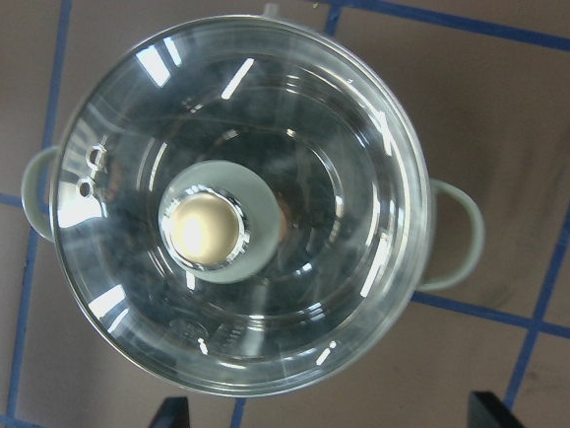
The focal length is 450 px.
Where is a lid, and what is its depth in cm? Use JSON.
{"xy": [241, 202], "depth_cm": 24.0}
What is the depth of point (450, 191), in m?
0.290
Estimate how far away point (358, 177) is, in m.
0.360
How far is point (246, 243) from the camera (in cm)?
23.8
